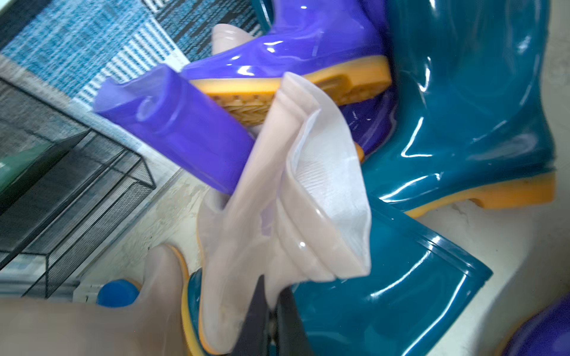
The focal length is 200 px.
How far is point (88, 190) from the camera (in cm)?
46.3
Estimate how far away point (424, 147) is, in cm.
21.4
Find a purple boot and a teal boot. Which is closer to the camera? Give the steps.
Purple boot: at (161, 109), depth ≈ 13.1 cm
Teal boot: at (470, 146), depth ≈ 20.0 cm
Compare the depths: 13.1 < 20.0
Closer to the camera: purple boot
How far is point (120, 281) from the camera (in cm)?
40.1
